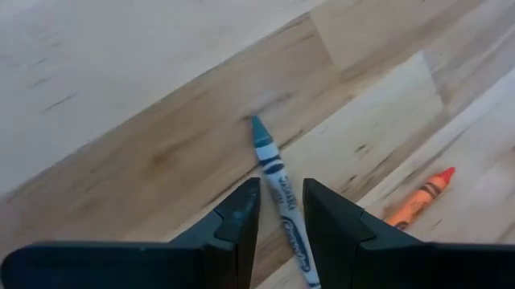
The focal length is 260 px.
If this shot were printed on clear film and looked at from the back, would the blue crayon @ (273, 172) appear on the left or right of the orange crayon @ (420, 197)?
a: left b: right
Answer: b: right
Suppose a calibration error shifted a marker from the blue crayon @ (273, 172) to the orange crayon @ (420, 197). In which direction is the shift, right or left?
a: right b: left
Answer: a: right
